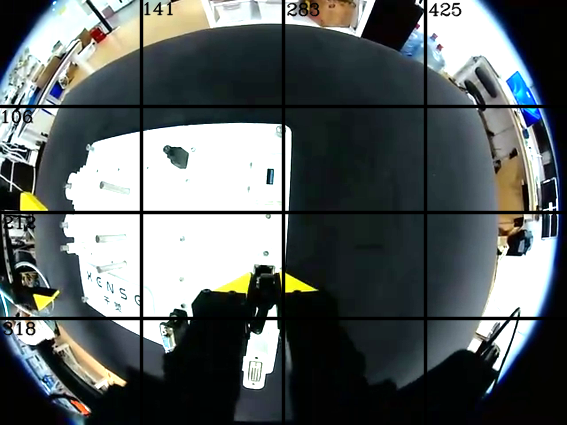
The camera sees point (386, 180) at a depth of 164 millimetres.
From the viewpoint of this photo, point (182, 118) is 173 millimetres away.
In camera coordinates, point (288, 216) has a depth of 163 millimetres.
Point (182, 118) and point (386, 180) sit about 226 millimetres from each other.
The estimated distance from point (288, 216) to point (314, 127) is 90 millimetres.
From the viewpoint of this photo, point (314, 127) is 170 millimetres away.
